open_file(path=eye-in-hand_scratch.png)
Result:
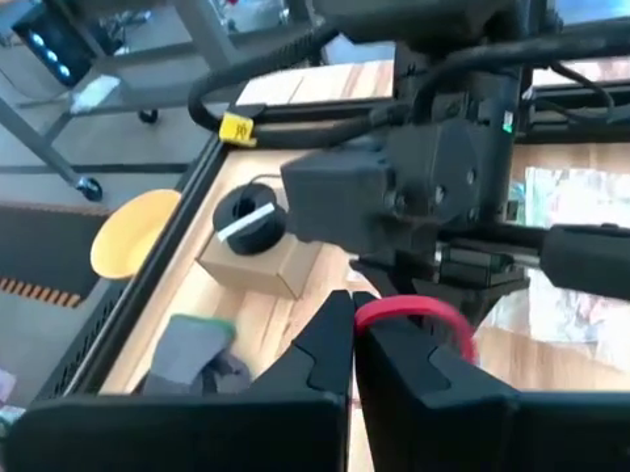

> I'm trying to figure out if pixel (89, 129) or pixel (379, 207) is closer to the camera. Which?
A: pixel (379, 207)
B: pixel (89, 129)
A
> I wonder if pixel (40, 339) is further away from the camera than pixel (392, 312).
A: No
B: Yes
B
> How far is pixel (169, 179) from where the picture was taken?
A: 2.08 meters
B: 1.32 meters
A
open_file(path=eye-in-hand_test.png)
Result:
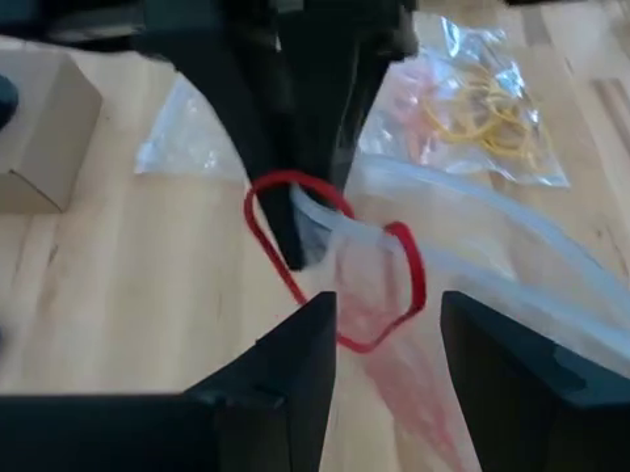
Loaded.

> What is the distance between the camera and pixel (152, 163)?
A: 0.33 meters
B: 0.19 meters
A
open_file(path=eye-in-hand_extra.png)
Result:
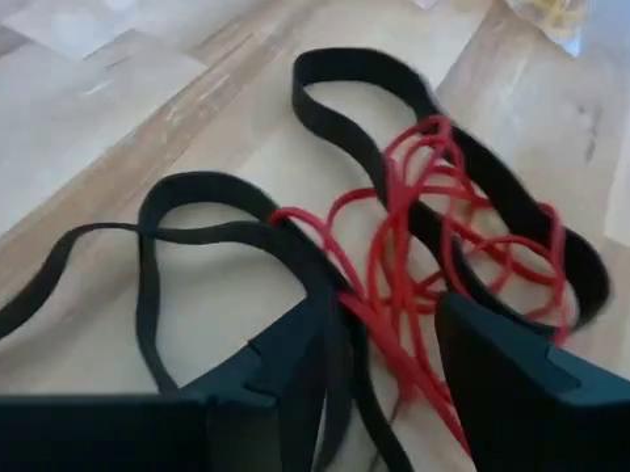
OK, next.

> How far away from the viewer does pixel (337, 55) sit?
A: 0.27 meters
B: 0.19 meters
B
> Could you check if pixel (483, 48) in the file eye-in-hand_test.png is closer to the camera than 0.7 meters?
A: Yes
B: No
A
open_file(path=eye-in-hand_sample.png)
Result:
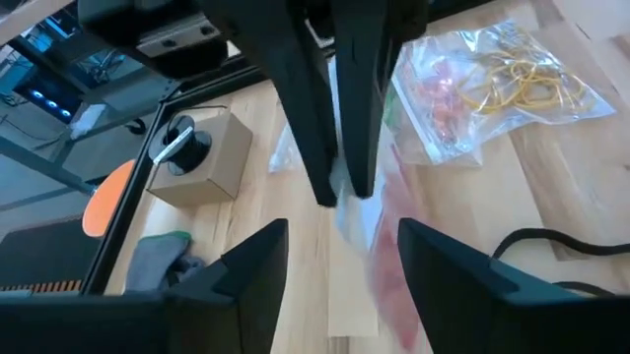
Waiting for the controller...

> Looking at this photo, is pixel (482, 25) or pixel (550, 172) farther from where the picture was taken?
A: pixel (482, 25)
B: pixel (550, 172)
A
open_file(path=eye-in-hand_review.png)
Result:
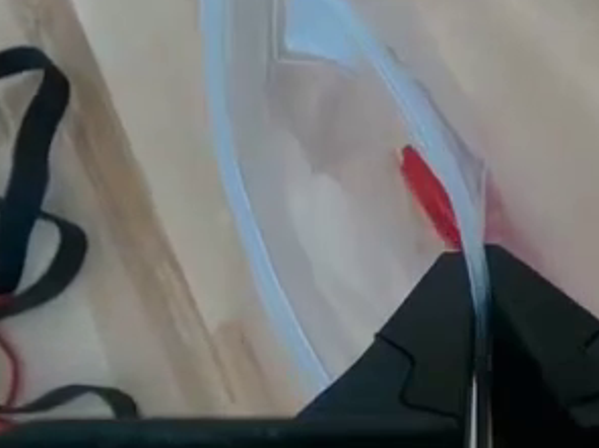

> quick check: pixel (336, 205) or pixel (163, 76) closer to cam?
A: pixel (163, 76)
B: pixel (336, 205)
B
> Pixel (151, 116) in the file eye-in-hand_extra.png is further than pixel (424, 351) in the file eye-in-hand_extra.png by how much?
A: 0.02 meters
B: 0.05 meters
B
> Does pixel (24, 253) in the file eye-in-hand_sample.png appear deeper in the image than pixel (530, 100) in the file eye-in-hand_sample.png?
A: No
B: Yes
B
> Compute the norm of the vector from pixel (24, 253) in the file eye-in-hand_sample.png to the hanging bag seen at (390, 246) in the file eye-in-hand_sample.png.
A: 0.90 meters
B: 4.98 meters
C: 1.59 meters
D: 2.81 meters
D
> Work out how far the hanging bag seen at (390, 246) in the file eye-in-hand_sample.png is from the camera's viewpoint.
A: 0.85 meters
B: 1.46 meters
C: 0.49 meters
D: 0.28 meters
D
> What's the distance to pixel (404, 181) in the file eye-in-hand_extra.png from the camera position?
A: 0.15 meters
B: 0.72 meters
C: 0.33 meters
A
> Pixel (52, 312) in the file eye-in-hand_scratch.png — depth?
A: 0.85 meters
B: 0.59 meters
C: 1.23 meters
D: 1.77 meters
D
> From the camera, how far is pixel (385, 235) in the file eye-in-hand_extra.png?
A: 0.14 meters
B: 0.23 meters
A
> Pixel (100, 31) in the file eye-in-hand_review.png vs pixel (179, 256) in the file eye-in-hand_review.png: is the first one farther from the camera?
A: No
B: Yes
B
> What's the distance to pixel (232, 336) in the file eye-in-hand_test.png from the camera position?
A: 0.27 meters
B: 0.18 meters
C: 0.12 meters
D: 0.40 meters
A
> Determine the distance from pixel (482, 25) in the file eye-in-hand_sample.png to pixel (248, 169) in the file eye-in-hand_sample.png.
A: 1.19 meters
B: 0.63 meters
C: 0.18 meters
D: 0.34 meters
D
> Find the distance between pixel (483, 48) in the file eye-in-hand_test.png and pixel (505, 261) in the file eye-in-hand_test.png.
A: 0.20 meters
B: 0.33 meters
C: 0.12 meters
A
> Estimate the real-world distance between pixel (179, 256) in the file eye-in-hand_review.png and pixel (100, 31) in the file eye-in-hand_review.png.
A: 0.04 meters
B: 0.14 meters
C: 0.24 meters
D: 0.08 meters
B
